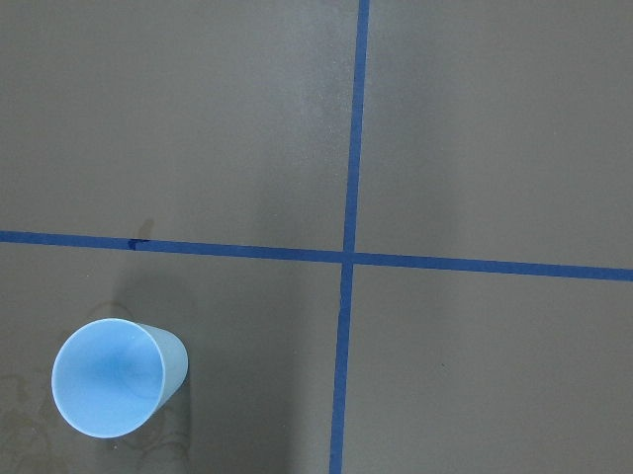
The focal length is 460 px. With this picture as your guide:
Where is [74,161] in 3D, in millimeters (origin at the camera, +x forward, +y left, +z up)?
(413, 219, 67)

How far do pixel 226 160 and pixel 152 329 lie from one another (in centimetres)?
16.1

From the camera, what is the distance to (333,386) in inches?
14.77

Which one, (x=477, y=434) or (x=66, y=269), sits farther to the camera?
(x=66, y=269)

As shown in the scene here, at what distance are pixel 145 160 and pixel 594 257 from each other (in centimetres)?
39.9

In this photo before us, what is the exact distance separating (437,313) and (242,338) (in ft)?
0.54

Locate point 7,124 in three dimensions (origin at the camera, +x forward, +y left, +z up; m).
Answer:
(0.421, 0.286, 0.102)

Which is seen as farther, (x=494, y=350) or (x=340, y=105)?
(x=340, y=105)

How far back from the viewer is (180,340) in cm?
38.5

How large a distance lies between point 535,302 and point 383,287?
0.416 feet

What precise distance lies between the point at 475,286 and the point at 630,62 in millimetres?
252

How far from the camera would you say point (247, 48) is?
1.396 feet

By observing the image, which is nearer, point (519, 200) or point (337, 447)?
point (337, 447)

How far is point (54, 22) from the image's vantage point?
1.433ft

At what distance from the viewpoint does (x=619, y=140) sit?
1.311 feet

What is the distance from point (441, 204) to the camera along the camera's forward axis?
39.6cm

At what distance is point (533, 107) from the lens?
0.41 metres

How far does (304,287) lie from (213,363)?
0.324 ft

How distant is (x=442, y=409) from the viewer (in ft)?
1.21

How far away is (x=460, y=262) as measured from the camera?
0.39 meters

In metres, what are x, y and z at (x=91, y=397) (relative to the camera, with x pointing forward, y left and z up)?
(0.330, 0.163, -0.118)
